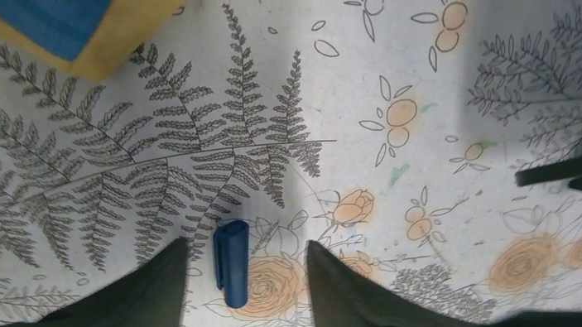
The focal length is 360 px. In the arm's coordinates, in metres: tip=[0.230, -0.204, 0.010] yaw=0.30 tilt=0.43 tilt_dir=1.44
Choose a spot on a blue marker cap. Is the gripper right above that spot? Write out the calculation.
Blue marker cap: pixel (230, 236)
Where the gripper would land: (248, 247)
Offset right in the picture ~ -0.008 m
Offset up in the picture ~ 0.009 m
Picture right, in the arm's axes = (cos(yaw), sin(yaw)) = (cos(0.30), sin(0.30)) = (0.955, 0.296)
Picture up, in the arm's axes = (-sin(yaw), cos(yaw)) = (-0.296, 0.955)
Move = offset right * picture right + offset up * picture up = -0.008 * (0.955, 0.296) + 0.009 * (-0.296, 0.955) = (-0.010, 0.006) m
Target = tip + move = (0.230, -0.204) + (-0.010, 0.006) = (0.220, -0.198) m
Length of the move = sqrt((-0.010)**2 + 0.006**2) = 0.012 m
Lined up (within 0.02 m)? 0.012 < 0.02, so yes
